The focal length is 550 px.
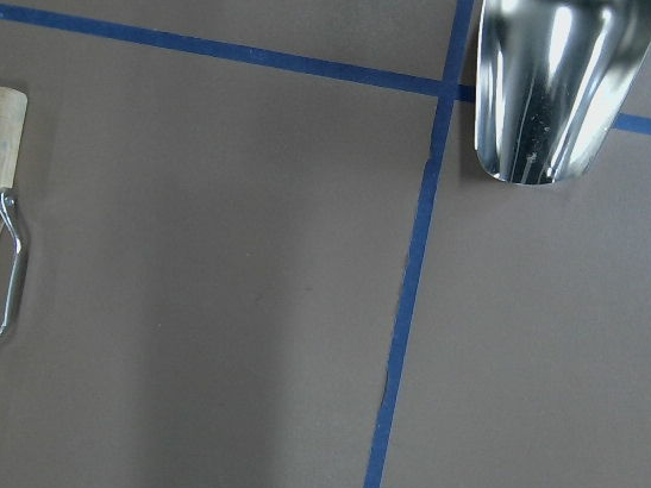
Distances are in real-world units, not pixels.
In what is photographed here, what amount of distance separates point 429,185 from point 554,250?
0.291 feet

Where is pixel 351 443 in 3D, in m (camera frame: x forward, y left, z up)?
(0.356, -0.017, -0.127)

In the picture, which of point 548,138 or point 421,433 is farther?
point 421,433

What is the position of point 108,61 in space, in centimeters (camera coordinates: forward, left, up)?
(34.7, 13.8, 11.7)

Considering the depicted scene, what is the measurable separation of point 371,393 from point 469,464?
0.252 ft

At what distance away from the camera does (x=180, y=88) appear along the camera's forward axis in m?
0.347

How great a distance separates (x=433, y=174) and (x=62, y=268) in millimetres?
245

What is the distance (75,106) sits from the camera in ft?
1.143

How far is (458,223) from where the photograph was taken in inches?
13.68

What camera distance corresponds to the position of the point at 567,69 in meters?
0.314

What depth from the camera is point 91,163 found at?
35.0cm

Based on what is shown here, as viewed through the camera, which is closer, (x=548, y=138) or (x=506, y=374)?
(x=548, y=138)

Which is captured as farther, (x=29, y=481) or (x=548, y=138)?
(x=29, y=481)

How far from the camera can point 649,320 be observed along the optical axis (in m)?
0.348

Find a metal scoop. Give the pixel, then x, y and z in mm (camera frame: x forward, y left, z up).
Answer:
(567, 50), at (312, -138, 111)

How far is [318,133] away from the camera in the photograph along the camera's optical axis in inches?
13.64

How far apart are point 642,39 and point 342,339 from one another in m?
0.248

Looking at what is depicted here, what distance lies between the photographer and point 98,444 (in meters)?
0.359
